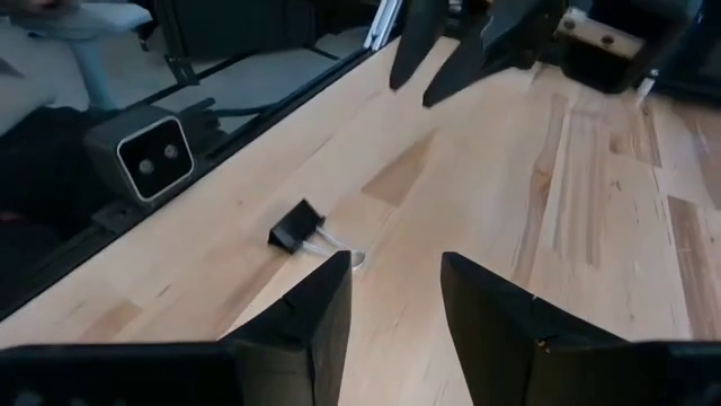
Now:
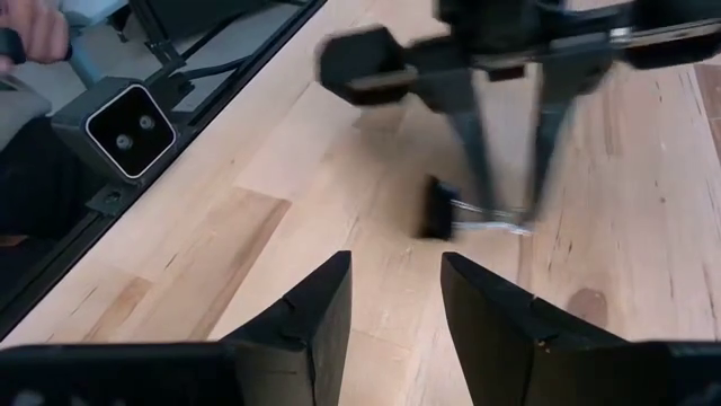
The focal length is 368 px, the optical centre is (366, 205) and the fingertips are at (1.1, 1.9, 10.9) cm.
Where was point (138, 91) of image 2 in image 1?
[172, 124]
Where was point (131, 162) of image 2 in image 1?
[147, 186]
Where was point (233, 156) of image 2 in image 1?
[243, 197]
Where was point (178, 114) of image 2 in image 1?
[198, 145]
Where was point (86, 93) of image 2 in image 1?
[117, 112]
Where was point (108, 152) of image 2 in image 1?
[130, 174]
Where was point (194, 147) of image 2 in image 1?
[207, 179]
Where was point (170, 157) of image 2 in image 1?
[183, 185]
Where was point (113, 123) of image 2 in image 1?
[141, 148]
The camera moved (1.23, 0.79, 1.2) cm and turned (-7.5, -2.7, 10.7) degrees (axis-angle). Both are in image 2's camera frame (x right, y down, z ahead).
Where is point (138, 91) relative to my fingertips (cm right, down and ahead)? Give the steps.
In image 1: (172, 124)
Lens distortion: small
Corrected for the turn = (172, 124) rotated by (7.5, 2.7, -10.7) degrees = (172, 111)
Parallax in x = 172 - 138 = 34 px
Pixels from centre = 172 - 366 = -194 px
Depth = (focal length × move right - pixels from centre × move ahead) / parallax = (368 × 1.23 - (-194) × 1.2) / 34 = (452.64 - (-232.8)) / 34 = 685.44 / 34 = 20.2 cm
Right of the camera ≈ -12.7 cm
Down from the camera ≈ -6.3 cm
From the fingertips = (right, down, depth) - fingertips = (-12.7, -6.3, 20.2) - (1.1, 1.9, 10.9) = (-13.8, -8.2, 9.3) cm
Would closing now pinch that exact spot? no
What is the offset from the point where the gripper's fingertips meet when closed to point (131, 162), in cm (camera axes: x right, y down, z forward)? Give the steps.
In image 1: (147, 186)
Lens distortion: small
Corrected for the turn = (147, 186) rotated by (7.5, 2.7, -10.7) degrees = (164, 178)
Parallax in x = 164 - 131 = 33 px
Pixels from centre = 164 - 366 = -202 px
Depth = (focal length × move right - pixels from centre × move ahead) / parallax = (368 × 1.23 - (-202) × 1.2) / 33 = (452.64 - (-242.4)) / 33 = 695.04 / 33 = 21.1 cm
Right of the camera ≈ -13.7 cm
Down from the camera ≈ -2.5 cm
From the fingertips = (right, down, depth) - fingertips = (-13.7, -2.5, 21.1) - (1.1, 1.9, 10.9) = (-14.8, -4.4, 10.2) cm
Would closing now pinch that exact spot? no
